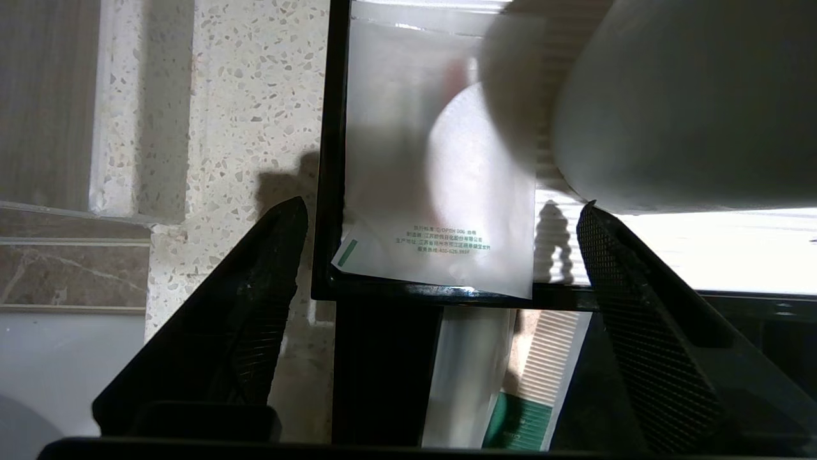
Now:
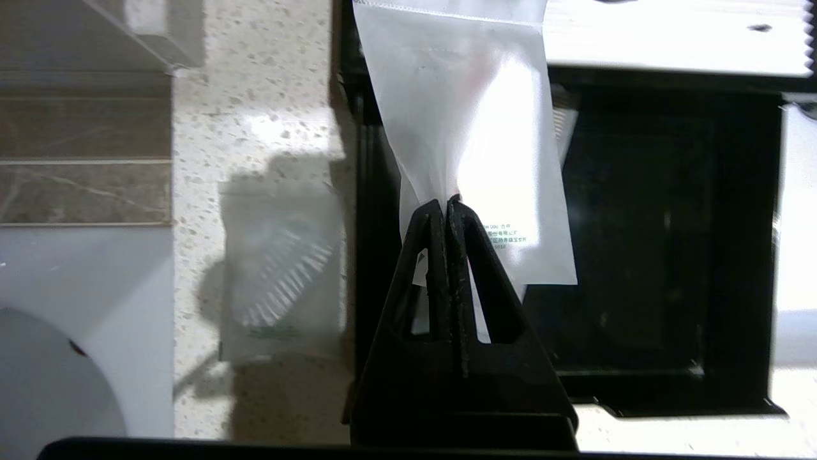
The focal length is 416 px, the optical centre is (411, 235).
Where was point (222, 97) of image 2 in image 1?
[202, 256]
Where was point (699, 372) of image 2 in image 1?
out of view
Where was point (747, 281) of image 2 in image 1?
out of view
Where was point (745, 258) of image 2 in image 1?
out of view
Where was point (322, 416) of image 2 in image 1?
out of view
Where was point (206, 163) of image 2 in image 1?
hidden
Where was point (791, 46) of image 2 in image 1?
out of view
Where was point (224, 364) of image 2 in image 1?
out of view
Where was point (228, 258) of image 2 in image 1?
hidden
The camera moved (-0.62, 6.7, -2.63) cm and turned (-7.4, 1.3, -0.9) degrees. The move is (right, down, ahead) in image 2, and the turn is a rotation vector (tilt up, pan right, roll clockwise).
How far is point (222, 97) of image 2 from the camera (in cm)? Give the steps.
Match in image 1: (202, 256)
Lens distortion: small
With the camera's turn undone = (202, 256) rotated by (7.4, -1.3, 0.9) degrees = (190, 199)
Disparity in y = 199 − 97 = 102 px
Pixels from centre = 199 − 235 = -36 px
Depth = (focal length × move down − pixels from centre × move ahead) / disparity = (416 × 6.7 − (-36) × (-2.63)) / 102 = (2787.2 − 94.68) / 102 = 2692.52 / 102 = 26.4 cm
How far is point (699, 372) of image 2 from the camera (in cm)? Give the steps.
Match in image 1: out of view, so can't triangulate
Depth ≈ 23.8 cm
